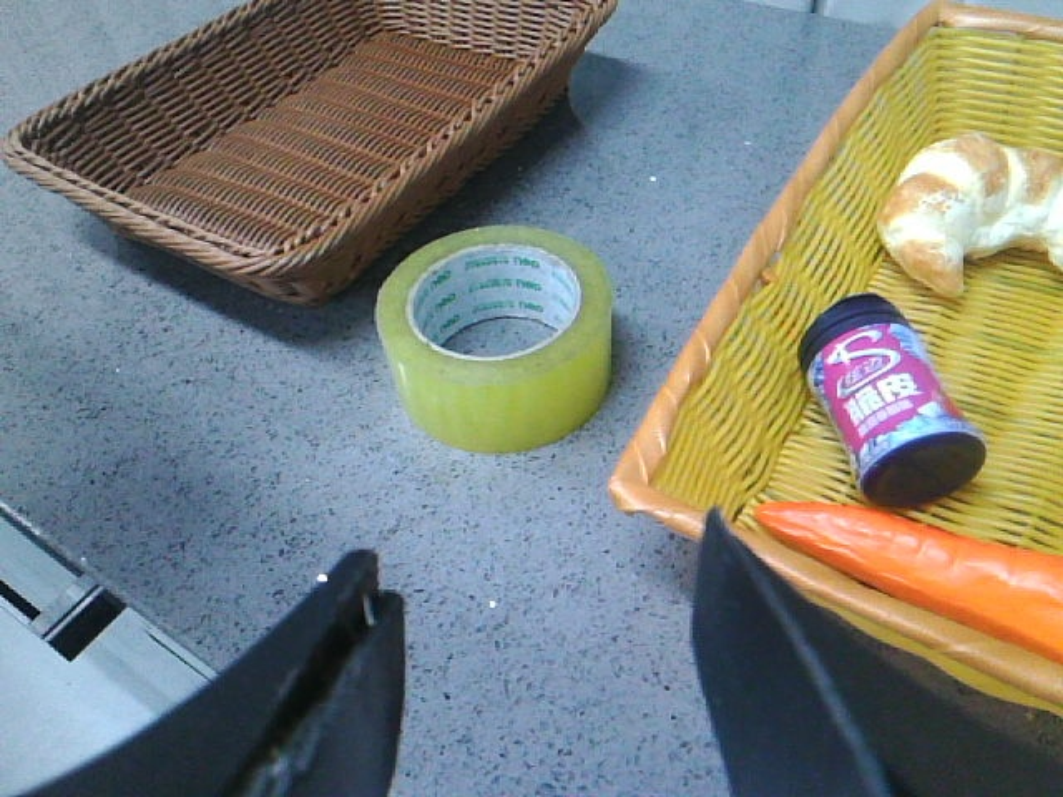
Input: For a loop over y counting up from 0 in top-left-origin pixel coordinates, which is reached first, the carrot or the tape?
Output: the tape
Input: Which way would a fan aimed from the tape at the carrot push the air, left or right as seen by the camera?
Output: right
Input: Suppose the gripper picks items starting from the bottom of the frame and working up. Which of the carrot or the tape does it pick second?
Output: the tape
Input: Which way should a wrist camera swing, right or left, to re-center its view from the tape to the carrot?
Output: right
